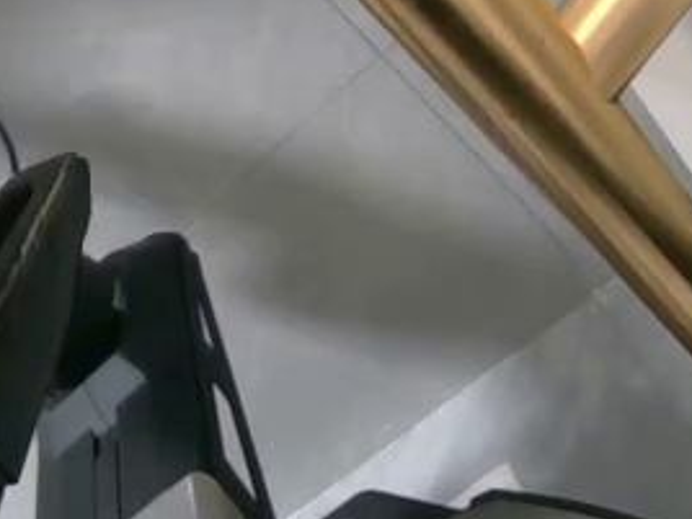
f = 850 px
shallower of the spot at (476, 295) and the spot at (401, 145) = spot at (401, 145)
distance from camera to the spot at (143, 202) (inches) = 28
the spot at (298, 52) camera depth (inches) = 24
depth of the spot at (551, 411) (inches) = 37
